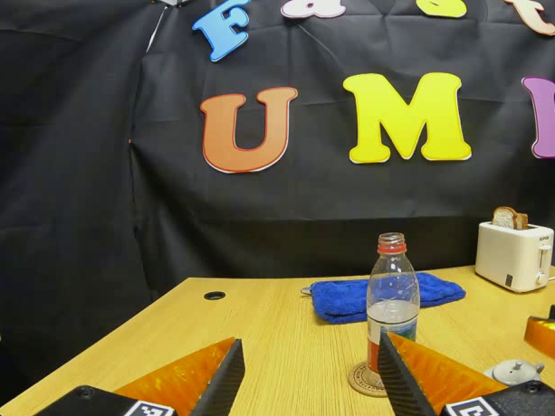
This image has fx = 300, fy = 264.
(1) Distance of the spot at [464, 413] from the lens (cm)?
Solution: Roughly 5.2 centimeters.
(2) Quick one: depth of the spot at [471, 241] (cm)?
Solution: Roughly 66.8 centimeters.
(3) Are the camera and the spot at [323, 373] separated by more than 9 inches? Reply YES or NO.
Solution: YES.
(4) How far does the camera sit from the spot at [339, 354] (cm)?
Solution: Roughly 36.5 centimeters.
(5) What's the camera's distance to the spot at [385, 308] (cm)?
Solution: Roughly 26.3 centimeters.
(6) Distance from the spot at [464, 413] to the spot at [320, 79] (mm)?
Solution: Roughly 854 millimeters.
